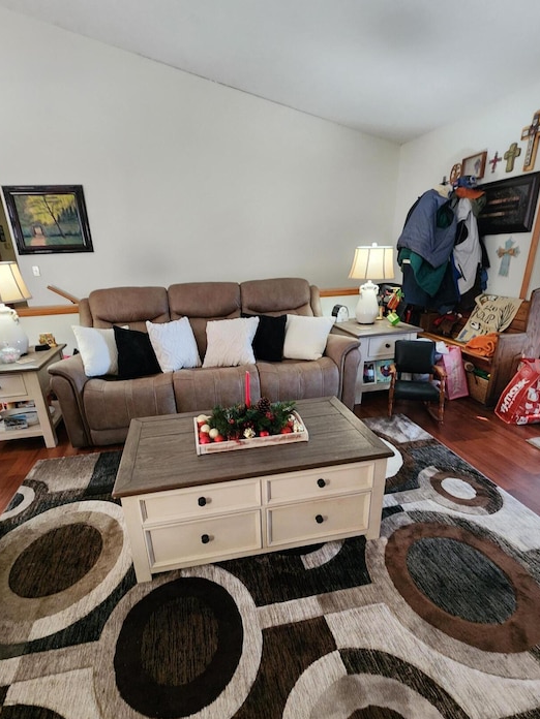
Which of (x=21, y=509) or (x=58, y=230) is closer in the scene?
(x=21, y=509)

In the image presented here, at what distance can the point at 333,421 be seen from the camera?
1.85 m

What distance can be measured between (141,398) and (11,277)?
3.87ft

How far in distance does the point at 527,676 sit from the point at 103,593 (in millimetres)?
1509

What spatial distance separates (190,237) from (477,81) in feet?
8.58

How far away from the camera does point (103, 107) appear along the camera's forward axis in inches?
140

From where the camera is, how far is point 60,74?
3.44m

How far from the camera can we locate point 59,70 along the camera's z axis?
342 centimetres

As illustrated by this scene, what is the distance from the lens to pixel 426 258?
3.29m

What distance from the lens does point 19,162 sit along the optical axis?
11.5 ft

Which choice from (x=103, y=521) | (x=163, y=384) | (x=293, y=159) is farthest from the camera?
(x=293, y=159)

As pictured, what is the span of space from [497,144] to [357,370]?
2105mm

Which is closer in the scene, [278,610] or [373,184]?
[278,610]

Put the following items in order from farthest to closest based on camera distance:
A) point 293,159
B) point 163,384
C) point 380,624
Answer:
point 293,159, point 163,384, point 380,624

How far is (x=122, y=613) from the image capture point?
132 centimetres

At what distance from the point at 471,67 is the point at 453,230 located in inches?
41.5

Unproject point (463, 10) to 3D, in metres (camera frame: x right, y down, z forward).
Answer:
(1.03, -1.85, 2.23)

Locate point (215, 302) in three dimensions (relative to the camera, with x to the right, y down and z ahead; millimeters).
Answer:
(-458, -457, 3131)

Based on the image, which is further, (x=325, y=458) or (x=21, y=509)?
(x=21, y=509)

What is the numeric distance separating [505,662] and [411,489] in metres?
0.92

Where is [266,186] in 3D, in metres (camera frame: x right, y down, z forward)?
(-0.05, -1.75, 4.03)

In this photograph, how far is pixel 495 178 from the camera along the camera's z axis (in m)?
3.23

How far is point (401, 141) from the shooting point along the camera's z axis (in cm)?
416
